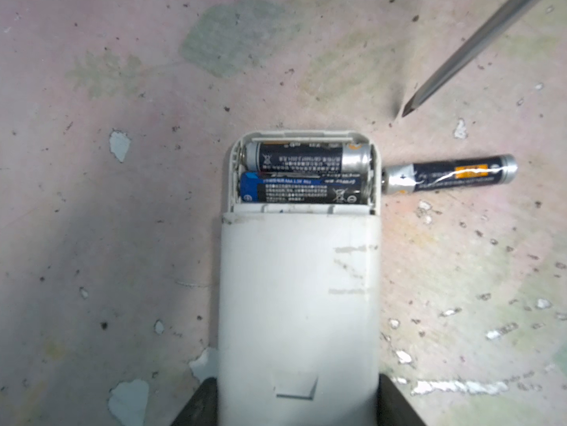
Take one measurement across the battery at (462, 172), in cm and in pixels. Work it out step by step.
Physical size ≈ 4.6 cm
Edges: (382, 181), (517, 167)
Apparent size = √((517 - 382)² + (181 - 167)²) = 136 px
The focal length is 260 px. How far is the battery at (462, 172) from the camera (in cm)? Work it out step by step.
Distance from the camera = focal length × physical size / apparent size = 260 × 4.6 / 136 = 8.8 cm
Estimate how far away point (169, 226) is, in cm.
10.9
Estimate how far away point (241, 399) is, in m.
0.08
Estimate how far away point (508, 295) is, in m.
0.10
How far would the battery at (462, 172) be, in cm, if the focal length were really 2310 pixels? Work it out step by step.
Distance from the camera = focal length × physical size / apparent size = 2310 × 4.6 / 136 = 78.1 cm
